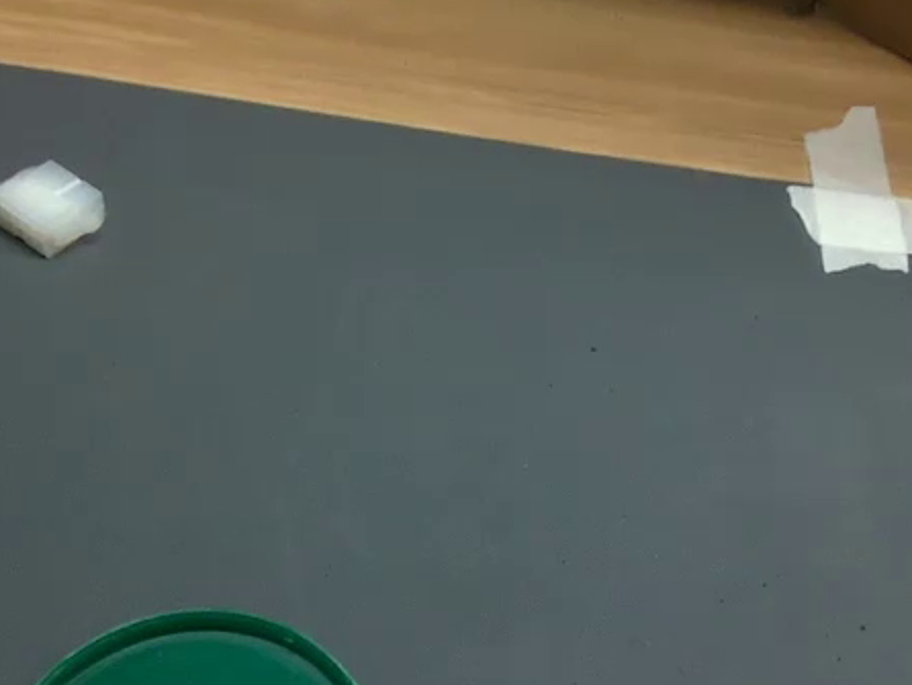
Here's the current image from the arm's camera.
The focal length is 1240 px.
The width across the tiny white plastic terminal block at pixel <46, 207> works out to 0.03 metres.
